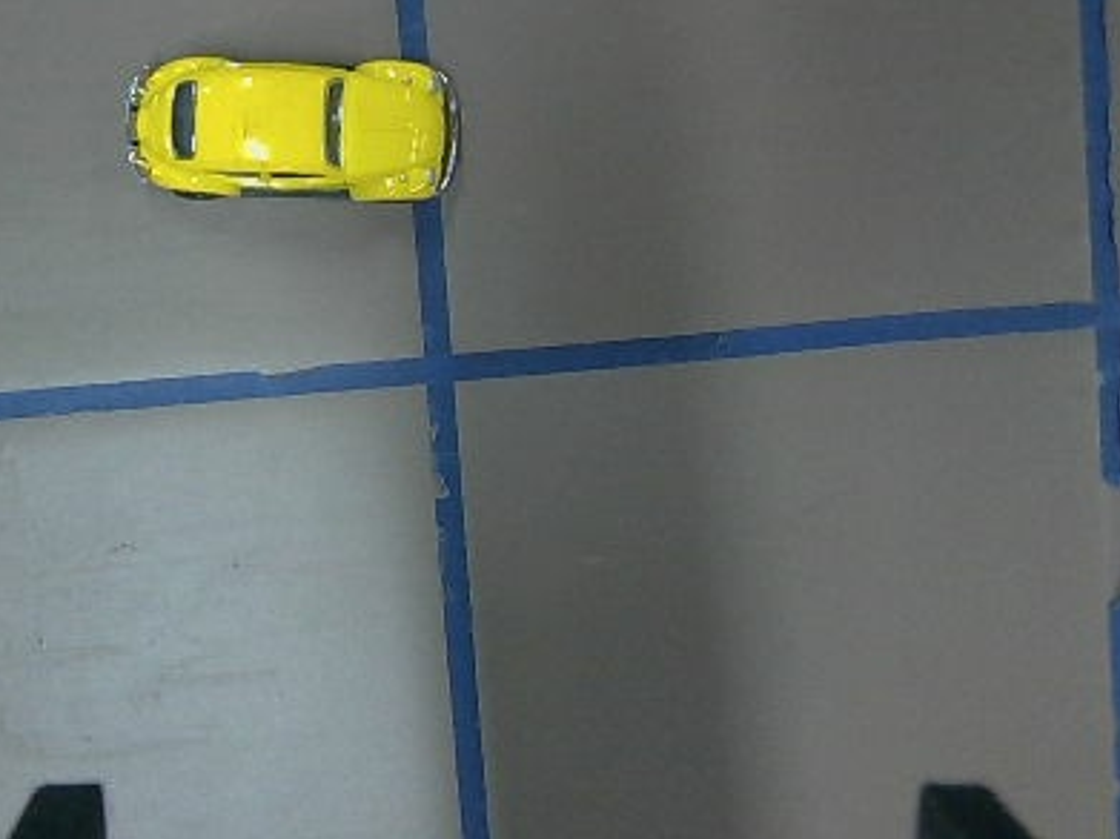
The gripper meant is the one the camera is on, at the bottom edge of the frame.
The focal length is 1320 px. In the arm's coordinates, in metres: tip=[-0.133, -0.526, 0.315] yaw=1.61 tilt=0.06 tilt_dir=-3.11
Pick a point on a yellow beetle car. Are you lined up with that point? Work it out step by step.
Yellow beetle car: at (221, 127)
Going straight down, the gripper lands at: (433, 455)
Error right in the image ~ -0.071 m
Error up in the image ~ 0.116 m
Image right, in the arm's axes = (cos(yaw), sin(yaw)) = (cos(1.61), sin(1.61)) = (-0.039, 0.999)
Image up, in the arm's axes = (-sin(yaw), cos(yaw)) = (-0.999, -0.039)
Move = error right * image right + error up * image up = -0.071 * (-0.039, 0.999) + 0.116 * (-0.999, -0.039) = (-0.113, -0.075) m
Target = tip + move = (-0.133, -0.526) + (-0.113, -0.075) = (-0.246, -0.601) m
Distance to move = sqrt((-0.113)**2 + (-0.075)**2) = 0.136 m
Lined up (within 0.02 m)? 0.136 >= 0.02, so no
